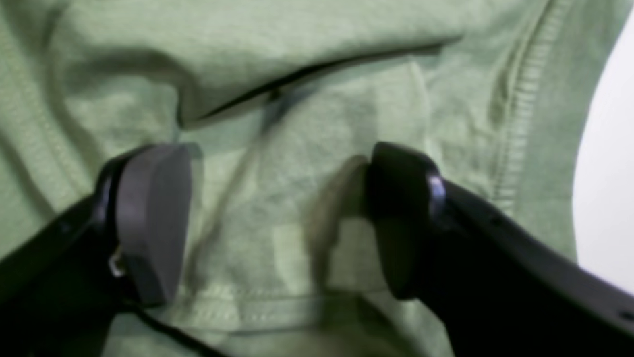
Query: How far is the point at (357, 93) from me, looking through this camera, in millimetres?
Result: 111 millimetres, roughly.
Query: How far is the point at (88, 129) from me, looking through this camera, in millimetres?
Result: 99 millimetres, roughly.
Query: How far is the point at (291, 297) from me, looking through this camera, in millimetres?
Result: 101 millimetres, roughly.
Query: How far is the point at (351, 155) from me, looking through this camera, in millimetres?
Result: 108 millimetres, roughly.
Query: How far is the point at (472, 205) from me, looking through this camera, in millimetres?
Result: 81 millimetres, roughly.
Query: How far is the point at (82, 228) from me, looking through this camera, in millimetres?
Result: 68 millimetres, roughly.
